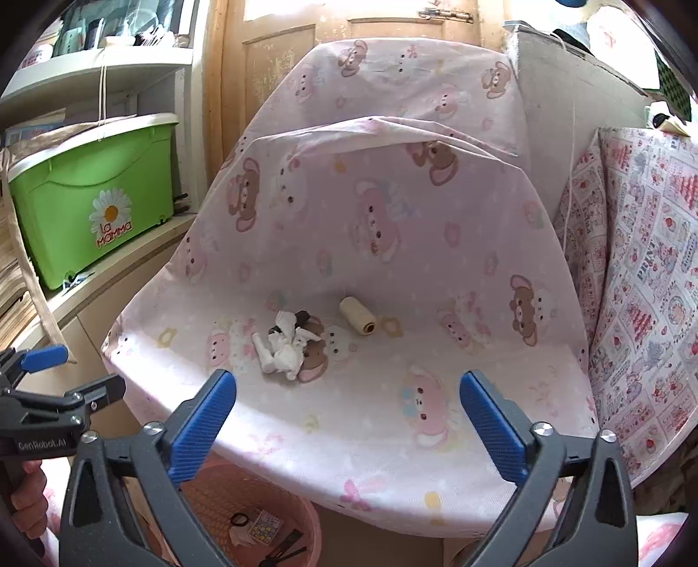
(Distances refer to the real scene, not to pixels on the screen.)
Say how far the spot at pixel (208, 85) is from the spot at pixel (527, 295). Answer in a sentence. The estimated distance from the spot at pixel (527, 295) to the spot at pixel (208, 85) is 91.0 centimeters.
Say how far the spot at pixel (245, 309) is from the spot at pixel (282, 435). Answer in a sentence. The estimated distance from the spot at pixel (282, 435) to the spot at pixel (245, 309) is 17.7 centimeters.
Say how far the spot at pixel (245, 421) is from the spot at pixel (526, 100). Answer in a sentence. The estimated distance from the spot at pixel (526, 100) to the spot at pixel (245, 421) is 57.7 centimeters.
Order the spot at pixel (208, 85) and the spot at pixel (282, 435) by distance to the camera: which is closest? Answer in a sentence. Looking at the spot at pixel (208, 85) and the spot at pixel (282, 435), what sits nearer the lens is the spot at pixel (282, 435).
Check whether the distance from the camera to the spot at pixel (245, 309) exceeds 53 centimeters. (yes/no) No
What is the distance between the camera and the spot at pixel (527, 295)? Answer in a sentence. Measured from the camera, the spot at pixel (527, 295) is 28.1 centimeters away.
